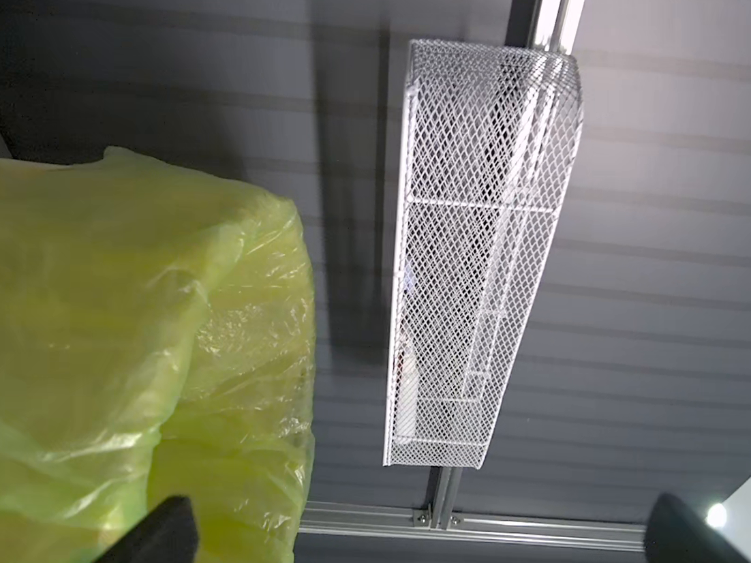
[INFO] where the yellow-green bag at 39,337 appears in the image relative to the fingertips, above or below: Above.
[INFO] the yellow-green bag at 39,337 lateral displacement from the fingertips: Left by 10.4 cm.
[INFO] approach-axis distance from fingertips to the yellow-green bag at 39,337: 4.1 cm.
